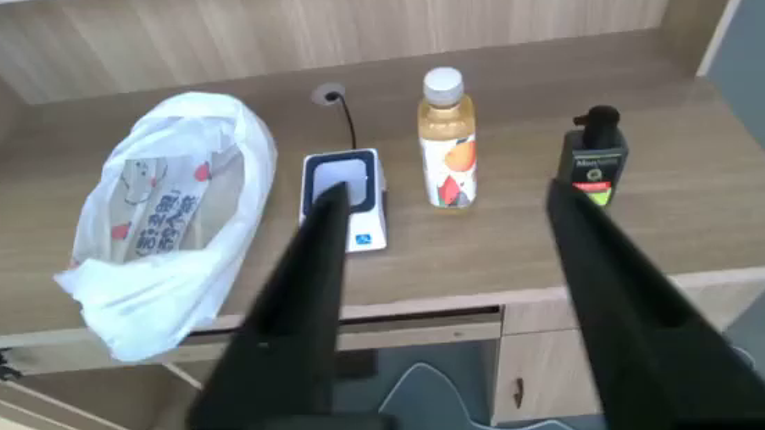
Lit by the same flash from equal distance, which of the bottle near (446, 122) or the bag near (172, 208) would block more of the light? The bag.
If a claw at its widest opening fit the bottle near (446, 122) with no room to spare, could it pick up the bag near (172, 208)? No.
